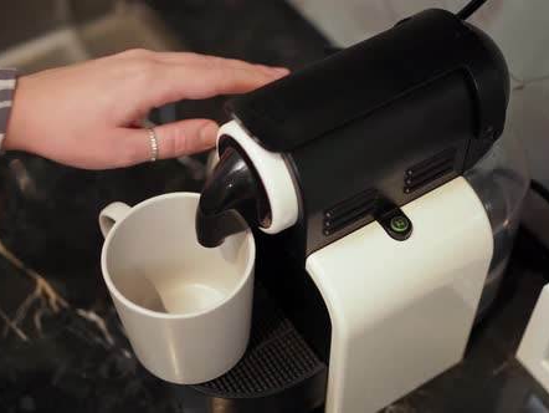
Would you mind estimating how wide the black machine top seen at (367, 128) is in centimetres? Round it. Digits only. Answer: 11
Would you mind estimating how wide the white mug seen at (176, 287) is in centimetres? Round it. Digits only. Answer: 9
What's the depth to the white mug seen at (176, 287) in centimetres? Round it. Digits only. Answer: 78
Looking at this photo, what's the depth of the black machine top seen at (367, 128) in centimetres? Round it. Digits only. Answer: 65
